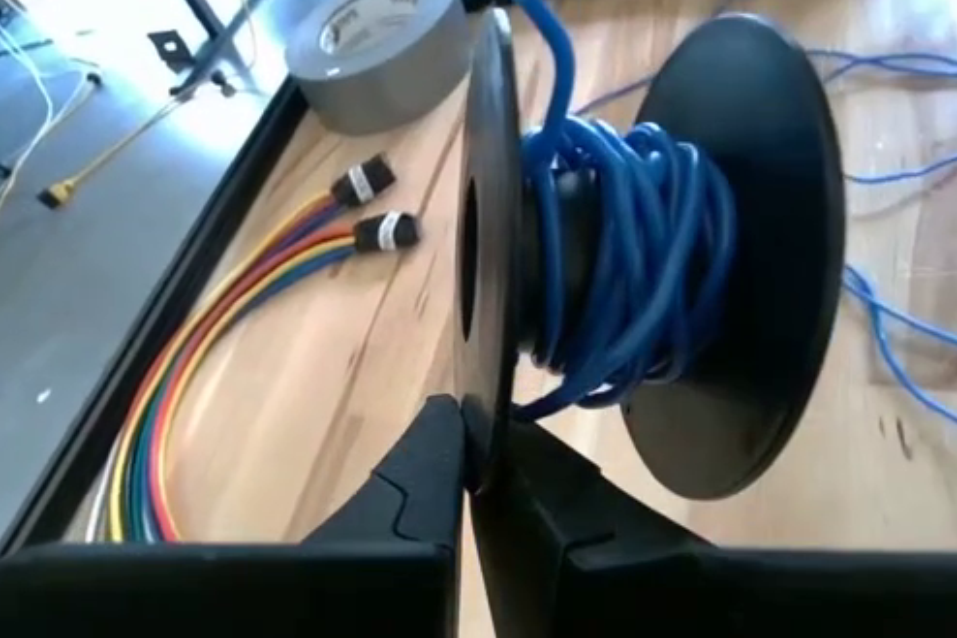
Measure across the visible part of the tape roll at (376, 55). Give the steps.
Real size ≈ 12.3 cm
Edges: (303, 90), (461, 11)
Size in the image = sqrt((461 - 303)^2 + (90 - 11)^2) = 177 px
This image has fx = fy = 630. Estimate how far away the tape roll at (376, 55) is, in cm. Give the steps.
Distance from the camera = focal length * real size / size in the image = 630 * 12.3 / 177 = 43.8 cm
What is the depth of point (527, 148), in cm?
9.7
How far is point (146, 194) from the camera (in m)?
2.234
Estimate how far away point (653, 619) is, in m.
0.042
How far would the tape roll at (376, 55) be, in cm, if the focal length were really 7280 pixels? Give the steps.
Distance from the camera = focal length * real size / size in the image = 7280 * 12.3 / 177 = 505.9 cm
